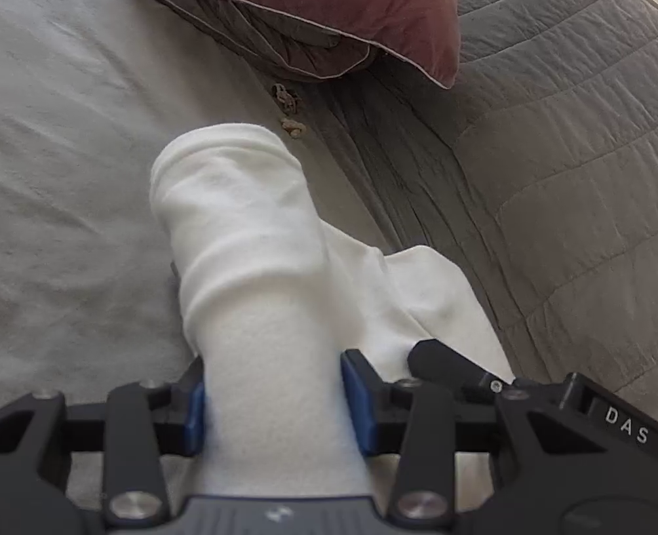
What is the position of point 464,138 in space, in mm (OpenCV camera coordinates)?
(201, -186, 681)

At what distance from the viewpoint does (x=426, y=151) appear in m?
0.72

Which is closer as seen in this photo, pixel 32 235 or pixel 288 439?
pixel 288 439

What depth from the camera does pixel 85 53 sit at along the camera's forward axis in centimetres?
36.7

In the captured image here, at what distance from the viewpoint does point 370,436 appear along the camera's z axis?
0.10m

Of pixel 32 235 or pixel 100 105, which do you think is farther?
pixel 100 105

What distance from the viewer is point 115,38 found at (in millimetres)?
431

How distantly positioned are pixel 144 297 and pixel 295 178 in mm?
156

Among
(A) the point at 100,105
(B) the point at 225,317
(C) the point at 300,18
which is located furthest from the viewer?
(C) the point at 300,18

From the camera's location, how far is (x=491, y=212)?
62.6 cm

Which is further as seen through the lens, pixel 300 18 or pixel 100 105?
pixel 300 18

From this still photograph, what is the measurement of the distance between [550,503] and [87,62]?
44.2cm

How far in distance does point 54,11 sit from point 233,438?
448 mm

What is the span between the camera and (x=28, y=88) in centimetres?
28.4

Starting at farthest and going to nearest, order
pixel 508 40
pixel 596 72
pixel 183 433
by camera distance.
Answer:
pixel 508 40
pixel 596 72
pixel 183 433

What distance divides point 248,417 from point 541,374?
1.655 feet

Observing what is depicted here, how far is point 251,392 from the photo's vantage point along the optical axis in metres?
0.12

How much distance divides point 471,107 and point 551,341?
363 millimetres

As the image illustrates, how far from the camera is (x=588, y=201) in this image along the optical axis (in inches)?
22.17

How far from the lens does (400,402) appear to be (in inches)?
4.20

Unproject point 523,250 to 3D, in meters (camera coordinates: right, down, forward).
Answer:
(0.244, -0.019, 0.581)

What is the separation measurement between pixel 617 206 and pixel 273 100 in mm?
505

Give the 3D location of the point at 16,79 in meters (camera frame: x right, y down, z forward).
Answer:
(-0.220, -0.133, 0.277)
